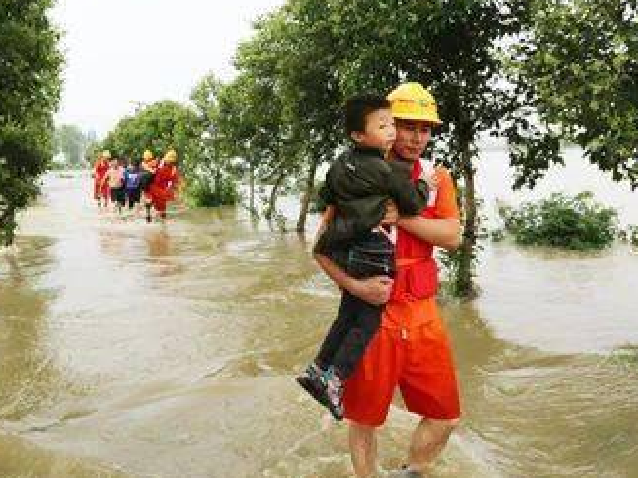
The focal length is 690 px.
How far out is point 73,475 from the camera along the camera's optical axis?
174 inches

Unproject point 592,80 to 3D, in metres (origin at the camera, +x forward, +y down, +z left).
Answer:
(5.89, -1.28, -2.17)

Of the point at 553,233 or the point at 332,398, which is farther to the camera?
the point at 553,233

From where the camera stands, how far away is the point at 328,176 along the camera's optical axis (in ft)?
11.9

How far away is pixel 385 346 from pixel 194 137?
26311 mm

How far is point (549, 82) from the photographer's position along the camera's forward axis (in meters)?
6.20

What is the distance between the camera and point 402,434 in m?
5.13

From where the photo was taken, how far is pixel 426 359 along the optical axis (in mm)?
3764

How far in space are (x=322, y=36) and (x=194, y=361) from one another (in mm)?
8321

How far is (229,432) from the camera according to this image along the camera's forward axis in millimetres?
5256

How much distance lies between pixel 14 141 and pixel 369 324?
10.3m

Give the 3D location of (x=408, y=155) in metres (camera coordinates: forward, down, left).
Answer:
(3.79, -0.45, -0.47)

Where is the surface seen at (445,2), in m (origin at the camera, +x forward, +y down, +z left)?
(9.26, -3.11, -1.63)

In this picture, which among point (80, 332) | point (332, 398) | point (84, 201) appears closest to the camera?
point (332, 398)

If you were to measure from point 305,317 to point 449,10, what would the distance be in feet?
14.8

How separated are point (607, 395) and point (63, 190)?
55.0m

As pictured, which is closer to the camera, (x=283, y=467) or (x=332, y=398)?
(x=332, y=398)

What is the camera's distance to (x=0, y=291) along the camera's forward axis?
11.6 m

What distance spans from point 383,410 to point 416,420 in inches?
71.7

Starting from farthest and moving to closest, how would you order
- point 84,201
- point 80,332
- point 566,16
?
1. point 84,201
2. point 80,332
3. point 566,16

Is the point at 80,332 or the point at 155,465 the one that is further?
the point at 80,332

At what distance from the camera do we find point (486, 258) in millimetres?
15311

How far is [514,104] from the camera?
9890mm
